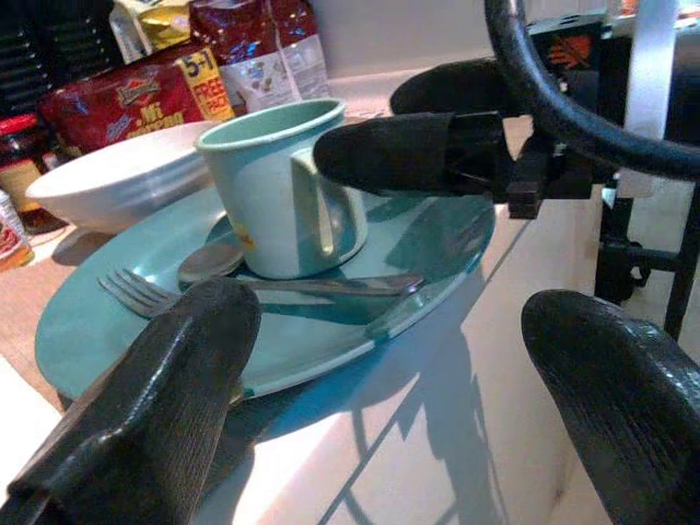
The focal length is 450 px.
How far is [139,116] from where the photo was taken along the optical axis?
45.1 cm

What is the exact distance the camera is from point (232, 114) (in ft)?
1.755

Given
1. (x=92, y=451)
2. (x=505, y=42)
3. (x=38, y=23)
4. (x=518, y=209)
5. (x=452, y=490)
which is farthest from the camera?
(x=38, y=23)

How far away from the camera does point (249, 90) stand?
0.536 m

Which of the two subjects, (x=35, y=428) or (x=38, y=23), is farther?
(x=38, y=23)

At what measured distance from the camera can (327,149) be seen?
0.184 meters

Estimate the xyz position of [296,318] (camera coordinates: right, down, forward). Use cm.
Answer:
(-2.7, 2.6, 21.3)

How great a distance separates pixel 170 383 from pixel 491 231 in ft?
0.462

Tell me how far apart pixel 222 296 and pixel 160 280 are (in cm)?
20.4

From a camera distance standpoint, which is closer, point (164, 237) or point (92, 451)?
point (92, 451)

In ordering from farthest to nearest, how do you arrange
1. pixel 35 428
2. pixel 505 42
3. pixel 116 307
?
pixel 116 307, pixel 35 428, pixel 505 42

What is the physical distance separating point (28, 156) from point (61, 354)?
1.089 ft

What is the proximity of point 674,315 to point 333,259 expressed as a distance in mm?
689

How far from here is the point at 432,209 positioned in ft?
0.822

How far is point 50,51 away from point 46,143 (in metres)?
0.200

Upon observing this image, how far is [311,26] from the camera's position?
58.7 cm

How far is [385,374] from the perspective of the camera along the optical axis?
0.190m

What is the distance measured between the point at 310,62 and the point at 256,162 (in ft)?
1.451

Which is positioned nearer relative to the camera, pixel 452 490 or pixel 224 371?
pixel 224 371

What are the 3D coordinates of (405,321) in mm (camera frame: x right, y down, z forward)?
(17, 19, 150)

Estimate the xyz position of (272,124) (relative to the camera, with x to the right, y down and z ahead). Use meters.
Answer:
(-0.047, -0.082, 0.261)

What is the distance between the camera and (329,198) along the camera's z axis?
0.224 metres

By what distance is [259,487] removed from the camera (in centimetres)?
15.0
